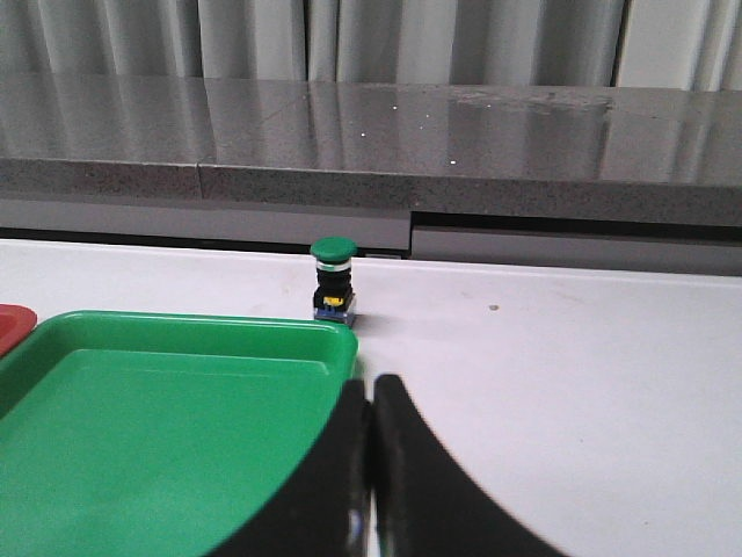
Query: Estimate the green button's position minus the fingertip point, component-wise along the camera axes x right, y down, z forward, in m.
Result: (-0.032, -0.046, 0.338)
